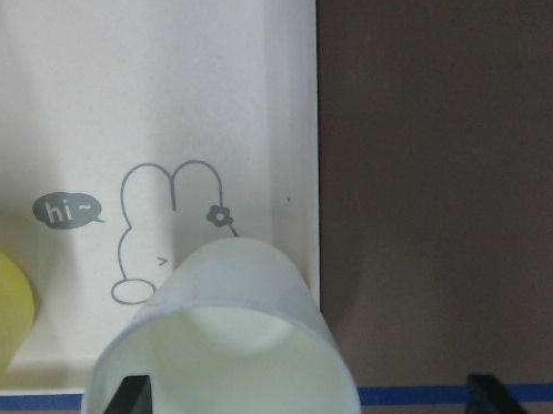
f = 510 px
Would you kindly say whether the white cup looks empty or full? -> The white cup looks empty.
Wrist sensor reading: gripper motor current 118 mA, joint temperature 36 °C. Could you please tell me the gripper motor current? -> 118 mA
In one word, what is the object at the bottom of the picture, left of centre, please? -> Cup
What's the depth of the white cup at (233, 359) in this frame? Use a full sentence. -> The camera sees the white cup at (233, 359) at a depth of 230 mm.
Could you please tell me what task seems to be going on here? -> Handling a cup over a tray
